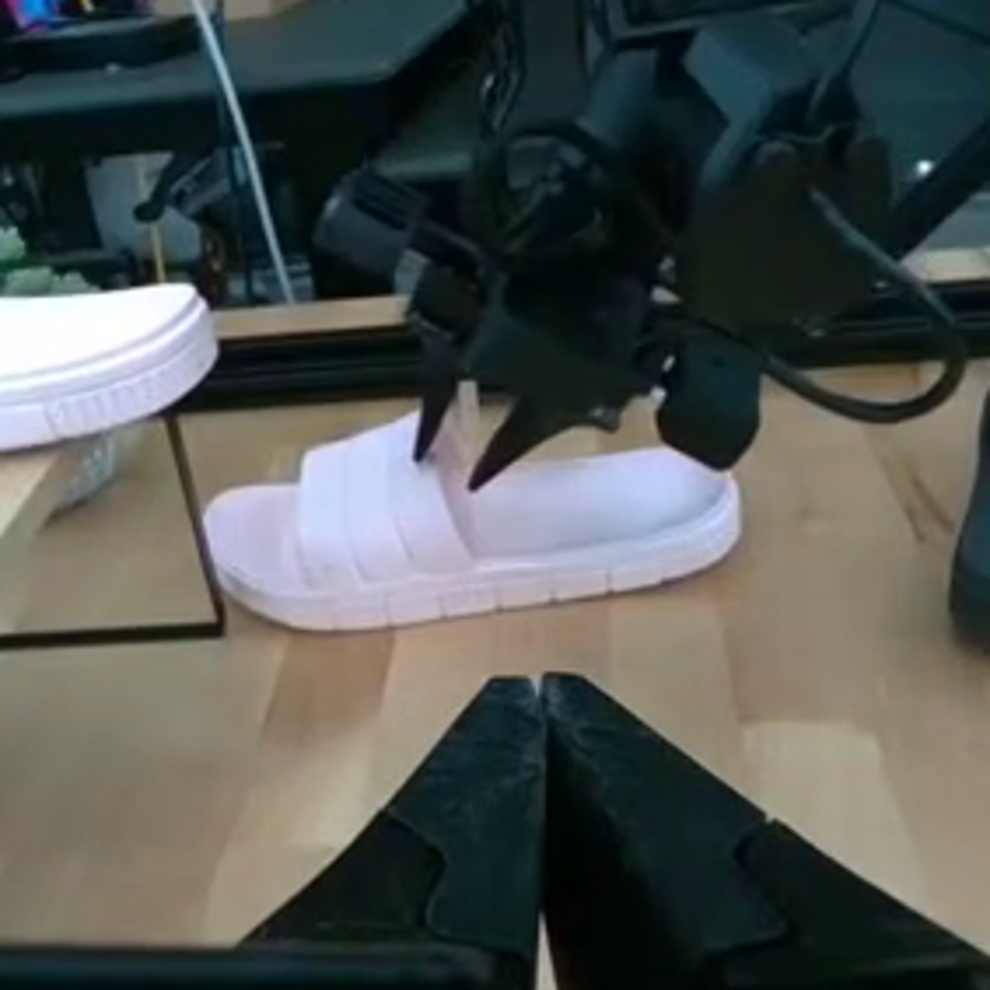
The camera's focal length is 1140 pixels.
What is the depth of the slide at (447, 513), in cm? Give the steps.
True size: about 23.8 cm
Edges: (212, 548), (728, 473)
Apparent size = sqrt((728 - 212)^2 + (548 - 473)^2) = 521 px
Depth = focal length * true size / apparent size = 1140 * 23.8 / 521 = 52.1 cm
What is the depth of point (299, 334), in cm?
76.2
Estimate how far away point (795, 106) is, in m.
0.313
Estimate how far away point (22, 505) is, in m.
0.332
